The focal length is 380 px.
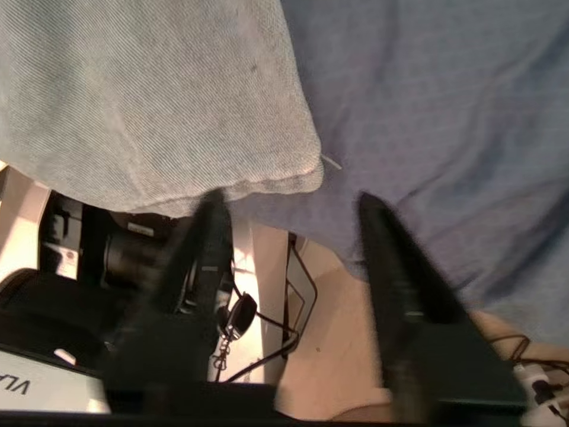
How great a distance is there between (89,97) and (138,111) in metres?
0.03

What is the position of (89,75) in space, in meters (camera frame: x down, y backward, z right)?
(-0.060, -0.159, -0.085)

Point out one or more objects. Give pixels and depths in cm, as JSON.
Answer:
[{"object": "garment", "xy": [114, 101], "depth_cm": 16.3}]

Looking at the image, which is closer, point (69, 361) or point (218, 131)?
point (218, 131)

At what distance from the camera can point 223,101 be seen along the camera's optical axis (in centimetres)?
16.1

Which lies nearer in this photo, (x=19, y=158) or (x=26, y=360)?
(x=19, y=158)

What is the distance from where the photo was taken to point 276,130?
0.552ft

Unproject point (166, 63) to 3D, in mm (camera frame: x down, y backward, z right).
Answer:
(-61, -152, -48)

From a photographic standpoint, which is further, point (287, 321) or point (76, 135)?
point (287, 321)

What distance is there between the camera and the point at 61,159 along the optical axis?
18.8 cm

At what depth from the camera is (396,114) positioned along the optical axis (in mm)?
165

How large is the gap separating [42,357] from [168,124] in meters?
0.28

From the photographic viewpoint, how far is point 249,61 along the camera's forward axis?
0.504 ft

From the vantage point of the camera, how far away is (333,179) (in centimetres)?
19.1

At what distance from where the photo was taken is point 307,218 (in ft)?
0.69

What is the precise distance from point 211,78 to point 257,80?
19 millimetres

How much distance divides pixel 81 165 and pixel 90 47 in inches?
2.48

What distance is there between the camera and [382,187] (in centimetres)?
18.6
